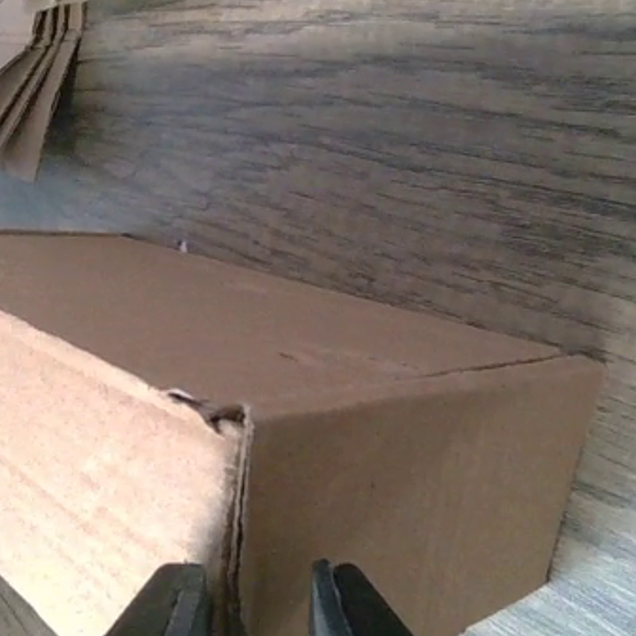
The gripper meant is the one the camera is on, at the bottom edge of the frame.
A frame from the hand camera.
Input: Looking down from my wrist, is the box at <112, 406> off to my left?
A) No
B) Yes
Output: B) Yes
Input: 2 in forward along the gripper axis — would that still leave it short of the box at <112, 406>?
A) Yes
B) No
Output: B) No
